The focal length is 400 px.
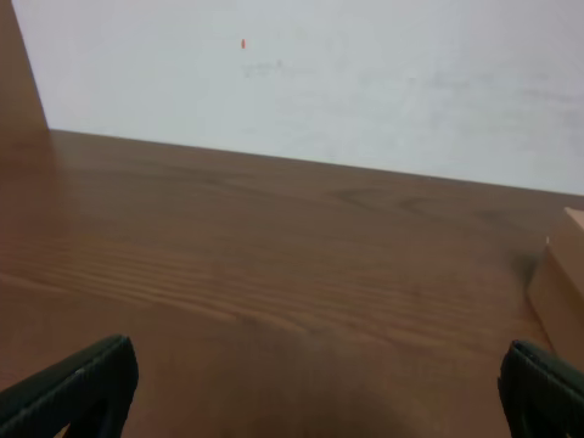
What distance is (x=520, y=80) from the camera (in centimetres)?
51.8

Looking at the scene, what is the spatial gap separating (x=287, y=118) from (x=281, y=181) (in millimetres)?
108

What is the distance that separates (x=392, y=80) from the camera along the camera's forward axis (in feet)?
1.815

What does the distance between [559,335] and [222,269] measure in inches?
12.33

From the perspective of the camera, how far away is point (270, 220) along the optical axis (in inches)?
19.29

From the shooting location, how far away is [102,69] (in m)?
0.632

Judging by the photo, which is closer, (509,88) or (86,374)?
(86,374)

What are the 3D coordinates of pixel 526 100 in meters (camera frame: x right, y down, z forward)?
(0.327, -0.166, 0.529)

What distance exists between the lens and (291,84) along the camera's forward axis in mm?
585

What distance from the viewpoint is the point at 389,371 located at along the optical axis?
0.309 meters

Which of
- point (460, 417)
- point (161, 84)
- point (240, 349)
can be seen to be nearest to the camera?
point (460, 417)

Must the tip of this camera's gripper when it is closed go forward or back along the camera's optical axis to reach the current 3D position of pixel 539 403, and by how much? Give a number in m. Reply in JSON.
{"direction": "back", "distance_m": 0.018}

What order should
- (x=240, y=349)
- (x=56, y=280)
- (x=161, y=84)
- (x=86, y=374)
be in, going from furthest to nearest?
1. (x=161, y=84)
2. (x=56, y=280)
3. (x=240, y=349)
4. (x=86, y=374)

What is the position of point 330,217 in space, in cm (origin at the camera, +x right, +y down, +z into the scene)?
(4.9, -0.2, 50.0)

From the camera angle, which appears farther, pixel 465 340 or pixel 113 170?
pixel 113 170

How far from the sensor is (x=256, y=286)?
1.273ft

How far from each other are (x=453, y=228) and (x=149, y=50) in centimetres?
50.6

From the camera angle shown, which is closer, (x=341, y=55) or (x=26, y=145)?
(x=341, y=55)

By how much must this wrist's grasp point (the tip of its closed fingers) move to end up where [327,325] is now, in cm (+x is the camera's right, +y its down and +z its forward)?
(2.7, 6.0, 25.3)

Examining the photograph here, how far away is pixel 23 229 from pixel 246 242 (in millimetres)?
249

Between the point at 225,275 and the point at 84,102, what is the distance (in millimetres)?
458

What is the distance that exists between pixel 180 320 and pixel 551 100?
55.0 centimetres

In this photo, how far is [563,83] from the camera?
0.509m

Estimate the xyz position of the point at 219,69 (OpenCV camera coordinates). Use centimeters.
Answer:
(-10.7, -22.2, 59.5)

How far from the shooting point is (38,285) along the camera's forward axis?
382 millimetres

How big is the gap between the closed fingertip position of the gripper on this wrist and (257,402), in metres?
0.216

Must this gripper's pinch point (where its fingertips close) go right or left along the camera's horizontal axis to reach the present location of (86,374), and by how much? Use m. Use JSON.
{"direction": "left", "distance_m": 0.046}
